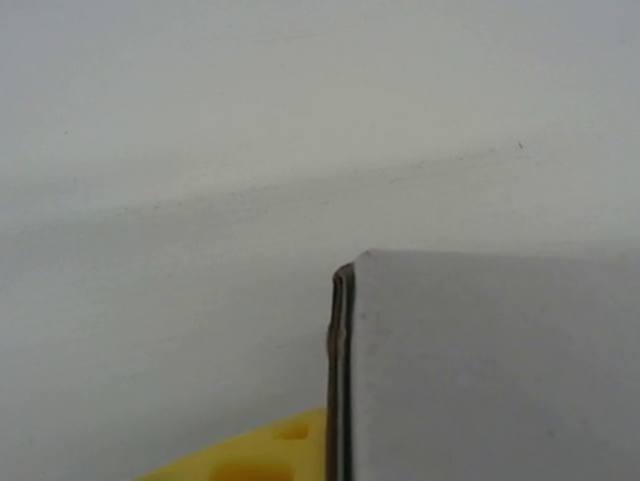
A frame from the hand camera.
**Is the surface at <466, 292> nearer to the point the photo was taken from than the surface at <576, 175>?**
yes

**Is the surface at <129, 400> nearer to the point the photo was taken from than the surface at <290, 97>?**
yes

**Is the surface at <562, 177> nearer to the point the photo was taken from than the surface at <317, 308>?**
no

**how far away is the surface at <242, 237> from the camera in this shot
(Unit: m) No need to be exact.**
0.18 metres

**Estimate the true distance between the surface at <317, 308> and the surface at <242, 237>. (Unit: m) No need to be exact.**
0.04 metres

